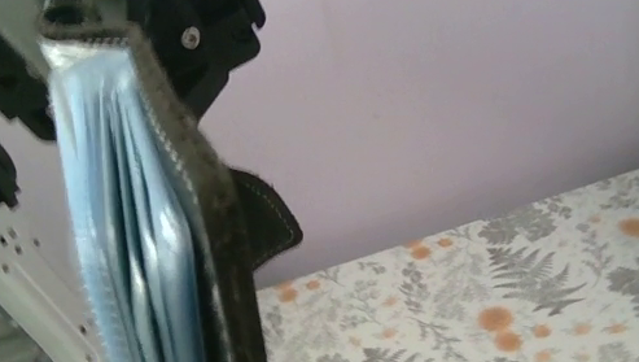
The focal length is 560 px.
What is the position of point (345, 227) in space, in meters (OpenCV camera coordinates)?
(0.040, 0.073, 0.858)

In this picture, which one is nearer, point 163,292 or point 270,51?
point 163,292

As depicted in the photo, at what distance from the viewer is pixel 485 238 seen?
789 millimetres

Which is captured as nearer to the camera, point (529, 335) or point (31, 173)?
point (529, 335)

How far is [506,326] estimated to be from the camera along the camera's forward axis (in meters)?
0.64

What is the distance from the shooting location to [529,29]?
75.3 centimetres

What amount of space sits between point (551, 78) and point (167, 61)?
715mm

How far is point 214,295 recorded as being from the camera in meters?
0.06

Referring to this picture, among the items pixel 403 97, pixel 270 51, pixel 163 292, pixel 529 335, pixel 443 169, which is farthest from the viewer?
pixel 443 169

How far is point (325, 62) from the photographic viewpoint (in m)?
0.74

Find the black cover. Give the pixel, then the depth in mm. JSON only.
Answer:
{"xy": [227, 308], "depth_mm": 65}

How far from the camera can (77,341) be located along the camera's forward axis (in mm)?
491

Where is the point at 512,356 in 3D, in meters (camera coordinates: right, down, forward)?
(0.215, 0.194, 0.595)

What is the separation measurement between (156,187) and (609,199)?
835 millimetres

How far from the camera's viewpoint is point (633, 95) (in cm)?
81.2

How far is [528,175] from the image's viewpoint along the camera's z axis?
85.2 cm

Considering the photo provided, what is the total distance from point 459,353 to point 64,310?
0.42 metres

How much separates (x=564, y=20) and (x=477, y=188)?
261mm
